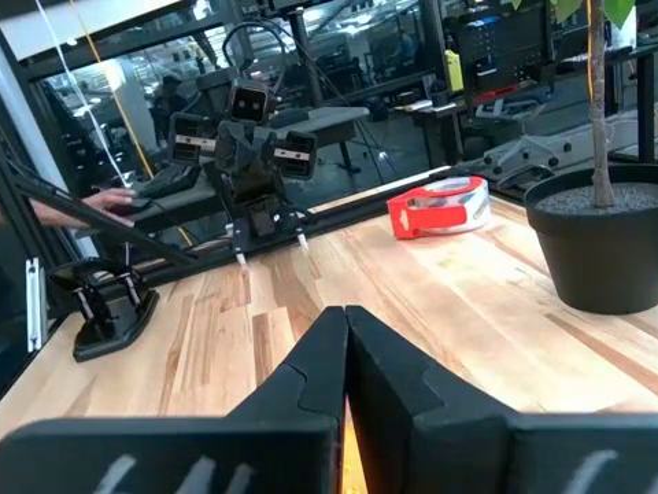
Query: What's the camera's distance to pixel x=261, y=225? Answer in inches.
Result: Approximately 29.6in.
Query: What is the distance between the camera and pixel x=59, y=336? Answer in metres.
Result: It's about 0.640m away.
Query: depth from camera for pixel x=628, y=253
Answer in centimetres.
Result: Around 34.8cm.
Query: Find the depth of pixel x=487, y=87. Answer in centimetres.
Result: 239.0cm from the camera.
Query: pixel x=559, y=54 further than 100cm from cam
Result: Yes.
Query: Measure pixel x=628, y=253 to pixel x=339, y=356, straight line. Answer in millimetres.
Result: Straight line: 354mm.
